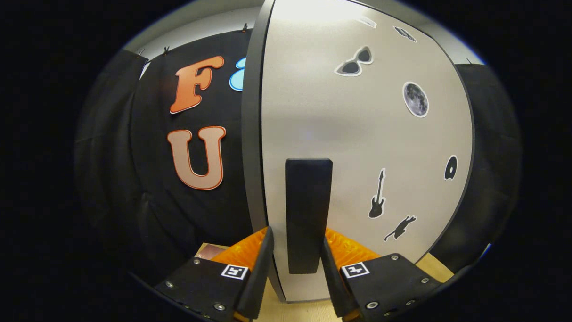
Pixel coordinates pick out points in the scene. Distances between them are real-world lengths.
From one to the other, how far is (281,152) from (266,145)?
0.014m

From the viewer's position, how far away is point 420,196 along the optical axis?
0.131 metres

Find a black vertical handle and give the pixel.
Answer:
[308,214]

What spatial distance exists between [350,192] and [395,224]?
0.307 feet

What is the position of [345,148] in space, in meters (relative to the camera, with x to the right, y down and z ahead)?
(0.050, -0.012, 0.123)

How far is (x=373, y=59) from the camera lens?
0.102 metres

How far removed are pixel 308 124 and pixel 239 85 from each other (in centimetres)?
53.5

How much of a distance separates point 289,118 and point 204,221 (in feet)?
2.505

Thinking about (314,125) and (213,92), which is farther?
(213,92)

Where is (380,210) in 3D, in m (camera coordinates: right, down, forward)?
(0.102, 0.062, 0.137)

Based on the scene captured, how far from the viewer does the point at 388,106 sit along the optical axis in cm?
11.2

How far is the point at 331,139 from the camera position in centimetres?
12.2

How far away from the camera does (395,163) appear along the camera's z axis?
0.407 ft

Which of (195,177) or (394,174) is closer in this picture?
(394,174)

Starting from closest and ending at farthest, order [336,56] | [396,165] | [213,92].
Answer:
[336,56] → [396,165] → [213,92]

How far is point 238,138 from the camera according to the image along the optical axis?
0.540 m

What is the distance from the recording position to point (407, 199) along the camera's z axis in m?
0.133

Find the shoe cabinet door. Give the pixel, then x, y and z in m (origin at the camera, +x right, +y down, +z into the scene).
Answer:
(320, 107), at (0.027, -0.050, 0.116)

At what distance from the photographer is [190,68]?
19.70 inches
